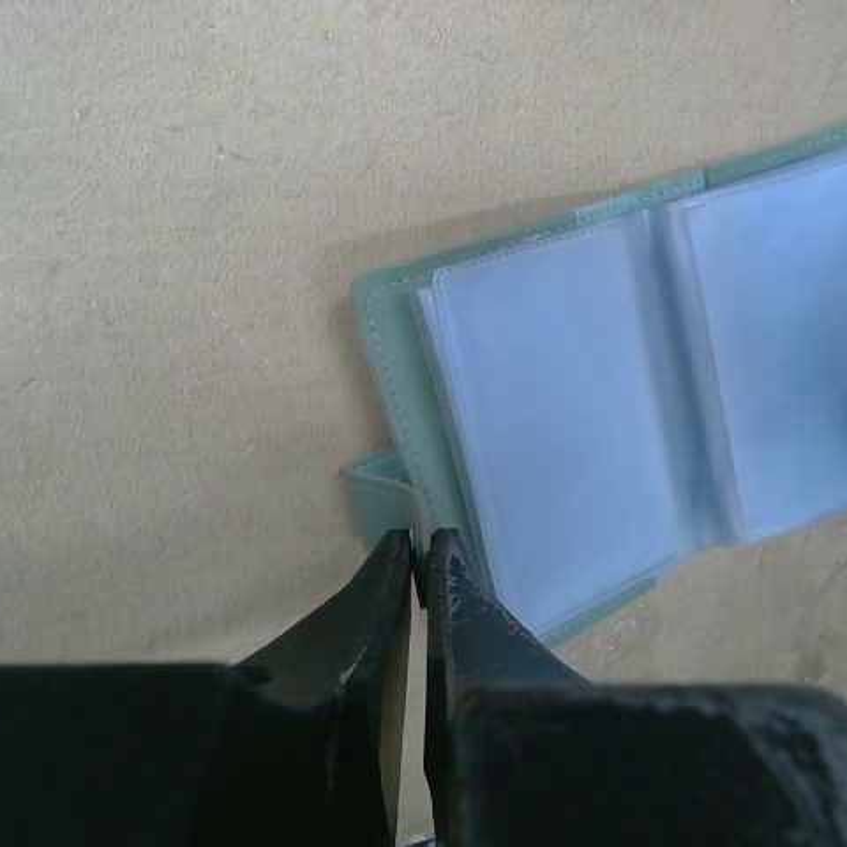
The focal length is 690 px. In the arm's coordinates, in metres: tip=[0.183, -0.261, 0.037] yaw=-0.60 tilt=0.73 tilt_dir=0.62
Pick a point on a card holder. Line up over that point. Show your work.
Card holder: pixel (646, 389)
Going straight down, the gripper lands at: (406, 525)
Error right in the image ≈ 0.063 m
Error up in the image ≈ 0.031 m
Image right, in the arm's axes = (cos(yaw), sin(yaw)) = (cos(-0.60), sin(-0.60)) = (0.825, -0.565)
Image up, in the arm's axes = (-sin(yaw), cos(yaw)) = (0.565, 0.825)
Move = error right * image right + error up * image up = 0.063 * (0.825, -0.565) + 0.031 * (0.565, 0.825) = (0.069, -0.010) m
Goal = tip + move = (0.183, -0.261) + (0.069, -0.010) = (0.252, -0.271) m
Length of the move = sqrt(0.069^2 + (-0.010)^2) = 0.070 m
Lined up before moving (within 0.02 m)? 0.070 >= 0.02, so no
